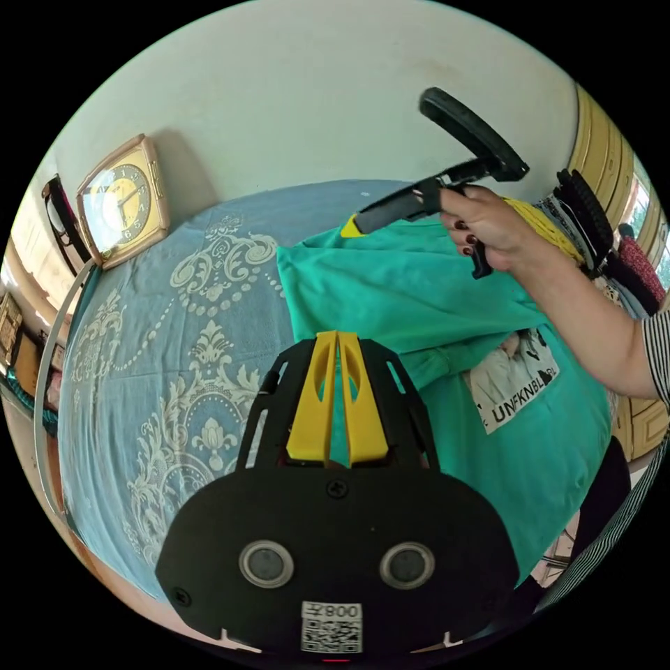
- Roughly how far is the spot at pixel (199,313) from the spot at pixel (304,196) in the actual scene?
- about 40.7 cm
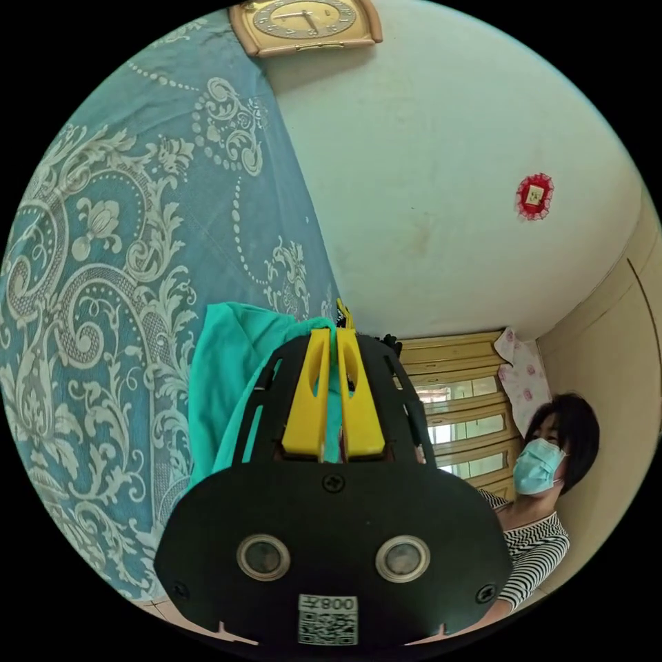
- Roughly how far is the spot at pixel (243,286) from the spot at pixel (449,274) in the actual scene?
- about 115.7 cm
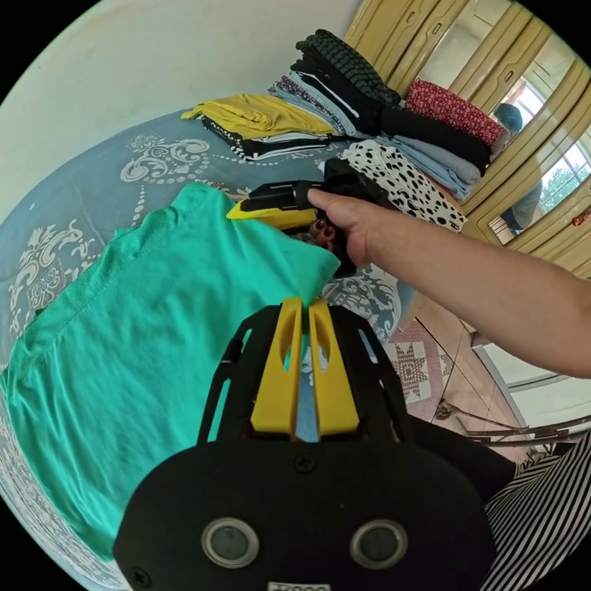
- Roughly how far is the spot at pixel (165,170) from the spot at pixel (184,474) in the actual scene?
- about 55.6 cm
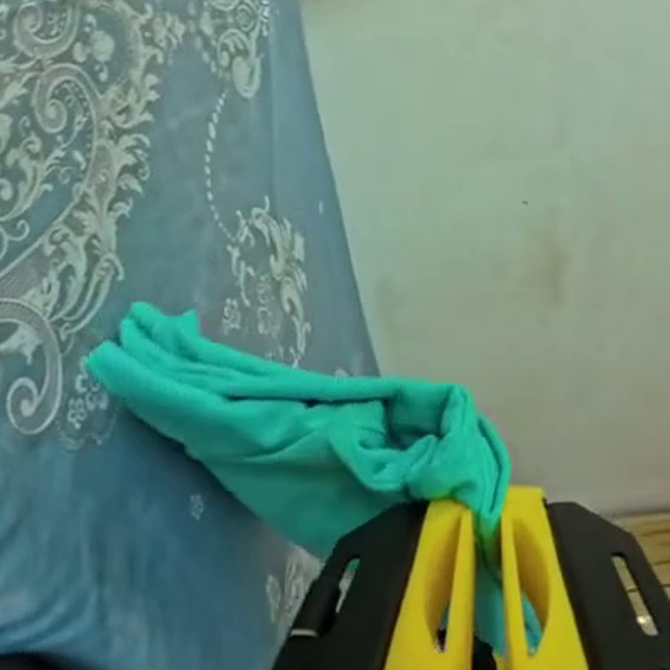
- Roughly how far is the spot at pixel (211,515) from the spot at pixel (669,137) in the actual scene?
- about 113.0 cm
